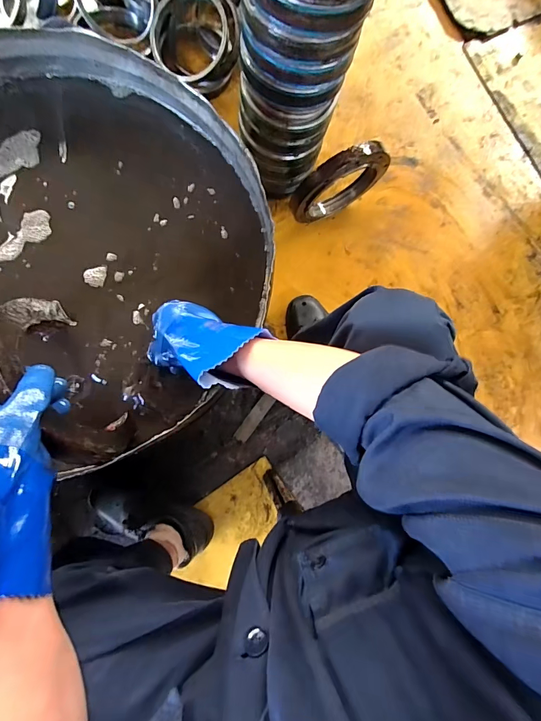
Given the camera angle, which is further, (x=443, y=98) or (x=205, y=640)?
(x=443, y=98)

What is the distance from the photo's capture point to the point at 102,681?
0.35 m

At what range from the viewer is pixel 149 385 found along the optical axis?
1.739ft

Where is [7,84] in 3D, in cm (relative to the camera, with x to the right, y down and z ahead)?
(-38.7, -40.6, 54.2)

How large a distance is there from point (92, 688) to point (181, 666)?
83 mm

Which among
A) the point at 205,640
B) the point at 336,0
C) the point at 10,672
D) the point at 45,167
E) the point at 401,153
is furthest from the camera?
the point at 401,153

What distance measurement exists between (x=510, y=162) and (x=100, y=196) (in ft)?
3.46

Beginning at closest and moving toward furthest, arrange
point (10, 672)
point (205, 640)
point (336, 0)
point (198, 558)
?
point (10, 672) → point (205, 640) → point (336, 0) → point (198, 558)

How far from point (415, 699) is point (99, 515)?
773 mm

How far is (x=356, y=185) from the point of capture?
85.7cm

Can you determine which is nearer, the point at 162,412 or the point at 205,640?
the point at 205,640

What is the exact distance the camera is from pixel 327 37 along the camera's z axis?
1.629ft

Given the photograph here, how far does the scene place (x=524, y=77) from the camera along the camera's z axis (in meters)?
1.00

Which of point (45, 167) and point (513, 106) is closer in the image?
point (45, 167)

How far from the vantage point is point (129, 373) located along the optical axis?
529 mm

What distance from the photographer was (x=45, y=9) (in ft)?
2.53

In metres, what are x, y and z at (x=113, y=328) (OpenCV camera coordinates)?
(-0.226, -0.046, 0.530)

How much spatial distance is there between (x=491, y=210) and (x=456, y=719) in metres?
1.12

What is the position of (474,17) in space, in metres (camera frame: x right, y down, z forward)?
(0.538, -0.902, 0.969)

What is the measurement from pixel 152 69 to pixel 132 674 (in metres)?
0.71

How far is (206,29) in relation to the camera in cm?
85.5

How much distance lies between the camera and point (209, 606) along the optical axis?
1.368 ft

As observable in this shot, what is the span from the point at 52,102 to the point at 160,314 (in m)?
0.37
